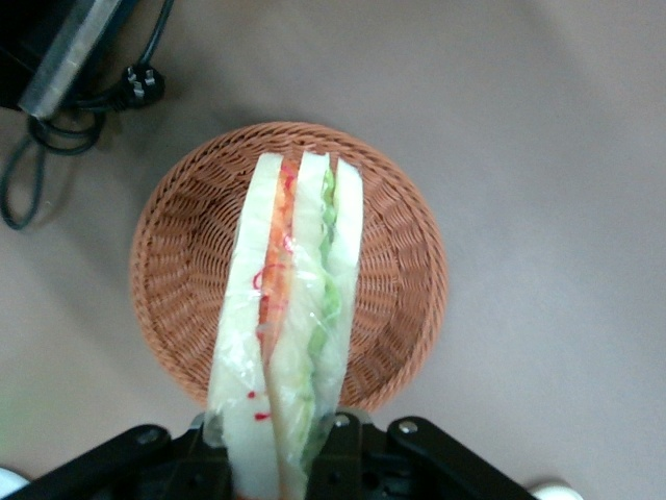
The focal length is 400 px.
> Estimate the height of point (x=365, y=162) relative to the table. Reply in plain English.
Its height is 53 millimeters.
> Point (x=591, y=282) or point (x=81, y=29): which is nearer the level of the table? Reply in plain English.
Point (x=591, y=282) is lower.
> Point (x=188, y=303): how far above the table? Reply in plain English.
Its height is 19 millimeters.
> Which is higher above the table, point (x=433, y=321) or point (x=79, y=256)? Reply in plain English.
Point (x=433, y=321) is higher.
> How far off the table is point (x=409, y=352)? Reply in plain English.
Its height is 42 millimeters.
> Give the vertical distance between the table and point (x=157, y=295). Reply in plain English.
Its height is 42 millimeters.
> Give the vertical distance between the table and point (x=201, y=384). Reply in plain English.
It's 49 millimeters up.
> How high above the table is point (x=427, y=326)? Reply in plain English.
Its height is 48 millimeters.
